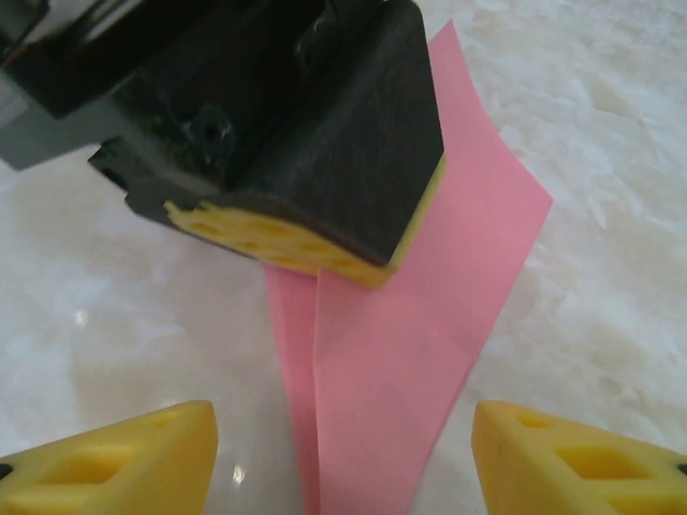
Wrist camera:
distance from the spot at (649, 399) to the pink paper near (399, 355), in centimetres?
9.8
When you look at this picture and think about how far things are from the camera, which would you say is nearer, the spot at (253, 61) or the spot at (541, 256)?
spot at (253, 61)
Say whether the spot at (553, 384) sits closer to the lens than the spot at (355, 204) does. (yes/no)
no
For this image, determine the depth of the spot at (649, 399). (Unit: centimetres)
15.8
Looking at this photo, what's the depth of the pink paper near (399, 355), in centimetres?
14.9
